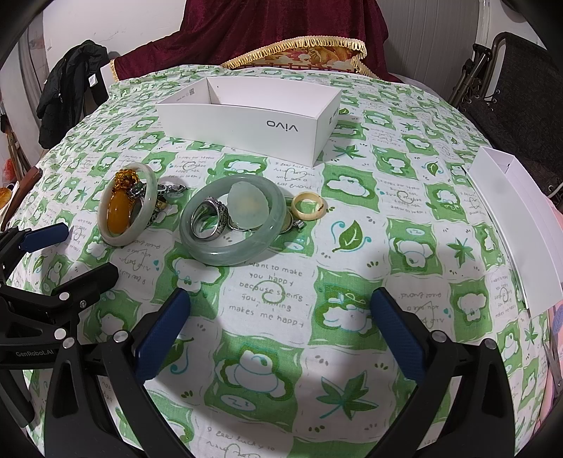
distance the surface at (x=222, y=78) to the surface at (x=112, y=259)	0.24 m
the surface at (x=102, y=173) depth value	0.18 m
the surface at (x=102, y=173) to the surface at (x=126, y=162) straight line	0.04 m
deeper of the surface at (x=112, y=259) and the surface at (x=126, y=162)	the surface at (x=126, y=162)
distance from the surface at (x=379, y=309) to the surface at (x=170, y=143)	0.25 m
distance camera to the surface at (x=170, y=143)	0.21 m
